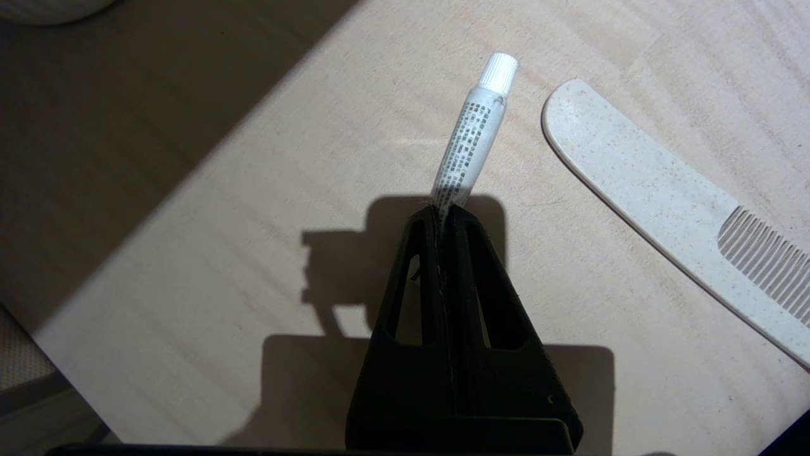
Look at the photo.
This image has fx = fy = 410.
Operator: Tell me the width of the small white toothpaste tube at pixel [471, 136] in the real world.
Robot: Roughly 1.2 cm.
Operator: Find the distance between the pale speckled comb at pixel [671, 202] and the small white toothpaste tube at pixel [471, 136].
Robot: Roughly 6.3 cm.
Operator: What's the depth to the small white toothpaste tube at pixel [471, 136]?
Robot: Roughly 12.0 cm.
